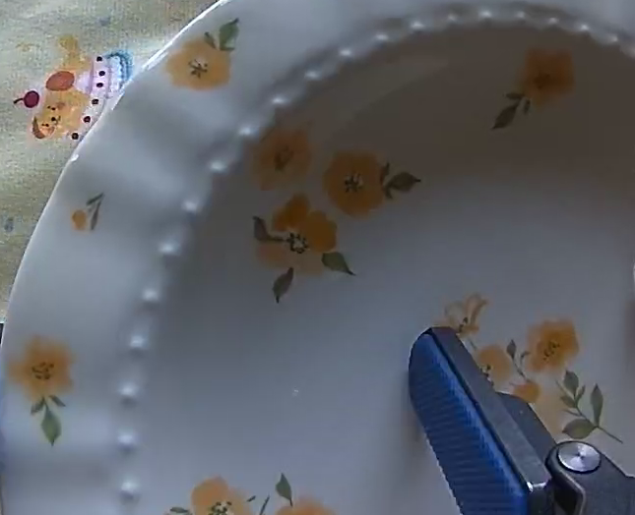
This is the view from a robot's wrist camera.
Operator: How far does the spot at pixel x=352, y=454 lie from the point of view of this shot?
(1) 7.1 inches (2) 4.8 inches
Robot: (2)
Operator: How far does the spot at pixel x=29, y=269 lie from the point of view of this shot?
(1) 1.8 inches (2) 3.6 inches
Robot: (2)
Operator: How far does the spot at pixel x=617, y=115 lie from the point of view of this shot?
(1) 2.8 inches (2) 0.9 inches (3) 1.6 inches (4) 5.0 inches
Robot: (4)
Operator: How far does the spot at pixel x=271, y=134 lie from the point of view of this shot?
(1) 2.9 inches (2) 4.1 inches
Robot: (2)
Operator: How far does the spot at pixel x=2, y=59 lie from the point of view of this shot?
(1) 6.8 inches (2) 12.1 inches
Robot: (1)
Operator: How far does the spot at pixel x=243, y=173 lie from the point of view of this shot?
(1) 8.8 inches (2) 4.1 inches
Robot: (2)
